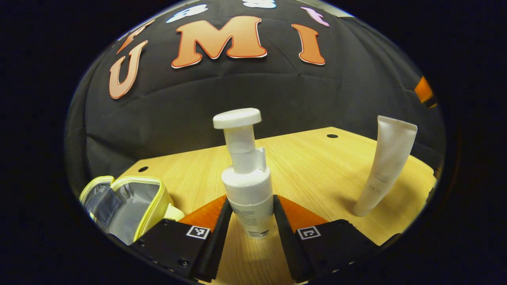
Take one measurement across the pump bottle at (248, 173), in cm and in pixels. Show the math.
Real size ≈ 4.2 cm
Edges: (222, 179), (270, 170)
Size in the image = sqrt((270 - 222)^2 + (179 - 170)^2) = 49 px
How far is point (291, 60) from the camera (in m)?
0.423
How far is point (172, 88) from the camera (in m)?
0.376
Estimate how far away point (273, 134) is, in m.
0.572
